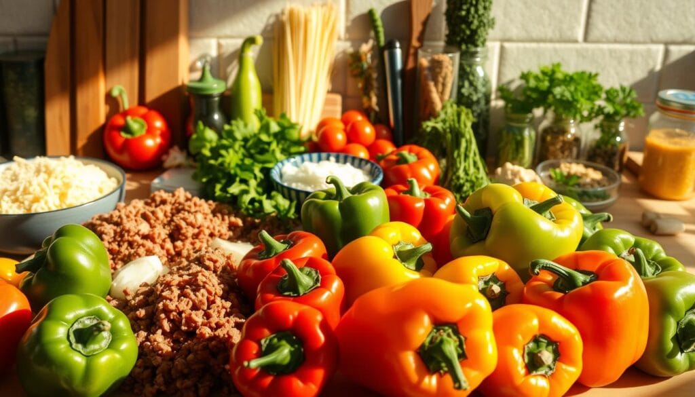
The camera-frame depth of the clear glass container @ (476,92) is 118.3 cm.
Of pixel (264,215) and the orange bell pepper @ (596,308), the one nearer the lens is the orange bell pepper @ (596,308).
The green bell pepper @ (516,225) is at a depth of 82.9 cm.
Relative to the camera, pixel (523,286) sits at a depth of 81.5 cm.
